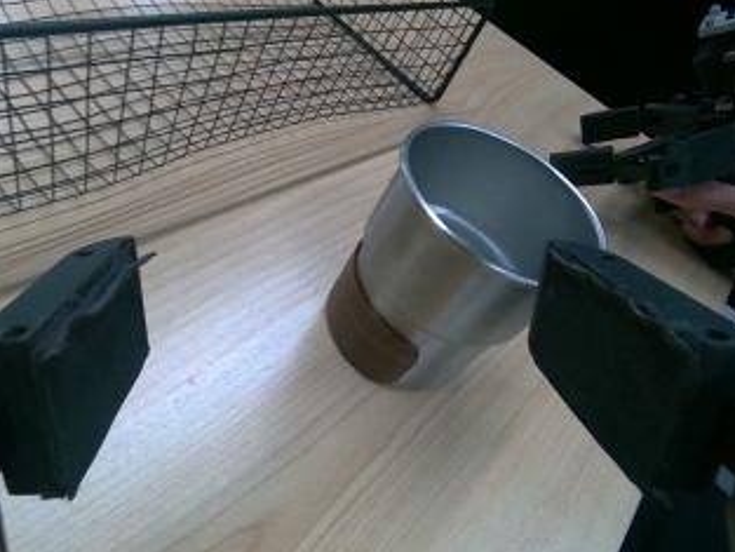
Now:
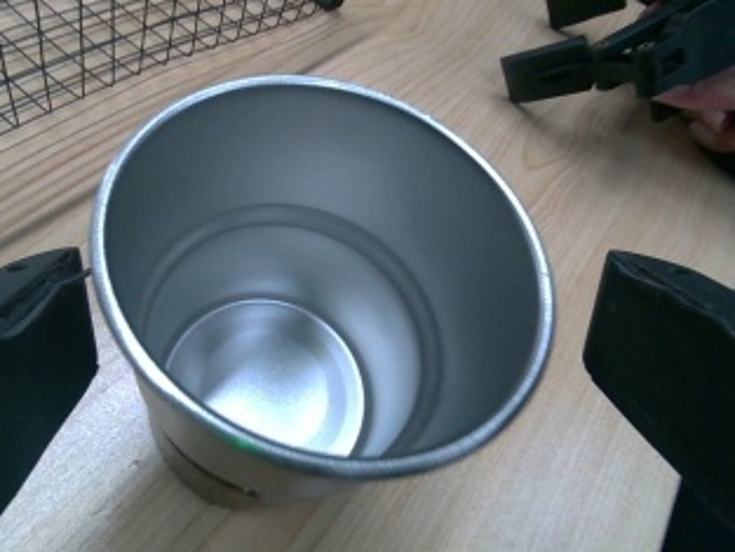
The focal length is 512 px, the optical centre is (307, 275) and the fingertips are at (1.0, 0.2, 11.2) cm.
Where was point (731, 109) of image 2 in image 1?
[711, 210]
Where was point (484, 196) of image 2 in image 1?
[568, 205]
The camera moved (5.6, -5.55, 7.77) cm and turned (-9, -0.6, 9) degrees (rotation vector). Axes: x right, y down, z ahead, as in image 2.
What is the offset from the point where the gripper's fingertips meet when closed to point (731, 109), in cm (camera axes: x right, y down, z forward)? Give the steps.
In image 1: (711, 210)
Lens distortion: small
With the camera's turn undone = (711, 210) rotated by (9, 0.6, -9) degrees = (715, 58)
Shift in y = 58 − 109 = -51 px
Pixels from centre = 58 − 275 = -217 px
Depth = (focal length × move down − pixels from centre × move ahead) / shift = (512 × (-5.55) − (-217) × 7.77) / (-51) = (-2841.6 − (-1686.09)) / (-51) = -1155.51 / (-51) = 22.7 cm
Right of the camera ≈ 19.1 cm
Down from the camera ≈ -7.5 cm
From the fingertips = (right, down, depth) − fingertips = (19.1, -7.5, 22.7) − (1.0, 0.2, 11.2) = (18.1, -7.7, 11.5) cm
If I closed now, would that point be between the fingertips? no
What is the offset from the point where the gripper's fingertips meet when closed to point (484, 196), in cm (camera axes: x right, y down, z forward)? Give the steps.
In image 1: (568, 205)
Lens distortion: small
With the camera's turn undone = (568, 205) rotated by (9, 0.6, -9) degrees = (564, 77)
Shift in y = 77 − 196 = -119 px
Pixels from centre = 77 − 275 = -198 px
Depth = (focal length × move down − pixels from centre × move ahead) / shift = (512 × (-5.55) − (-198) × 7.77) / (-119) = (-2841.6 − (-1538.46)) / (-119) = -1303.14 / (-119) = 11.0 cm
Right of the camera = (x − centre x) × depth / focal length = (484 − 307) × 11.0 / 512 = 3.8 cm
Down from the camera = (y − centre y) × depth / focal length = (196 − 275) × 11.0 / 512 = -1.7 cm
From the fingertips = (right, down, depth) − fingertips = (3.8, -1.7, 11.0) − (1.0, 0.2, 11.2) = (2.8, -1.9, -0.2) cm
If I closed now, would that point be between the fingertips? no
